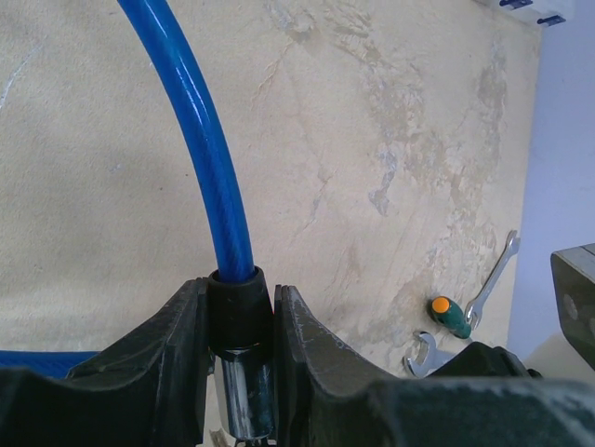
Point (377, 197) is at a depth of 360 mm.
Depth-wise, of point (445, 311) and point (131, 306), the nearer is point (131, 306).
In this image, the depth of point (179, 206) is roughly 228 mm.
Of point (24, 286) and point (138, 356), the one with the larger depth is point (24, 286).
distance from point (138, 356) to point (24, 286) is roughly 136 mm
